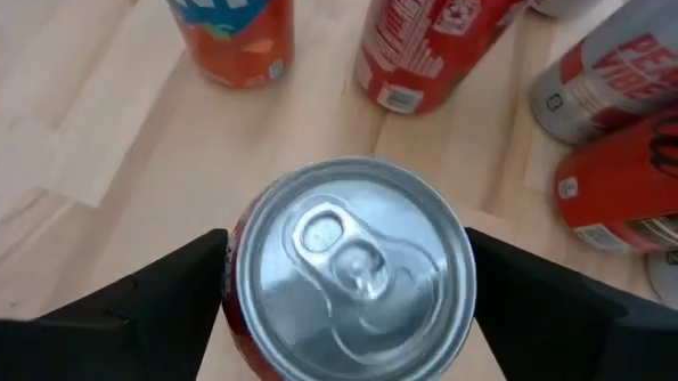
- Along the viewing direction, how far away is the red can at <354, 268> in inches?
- 3.2 in.
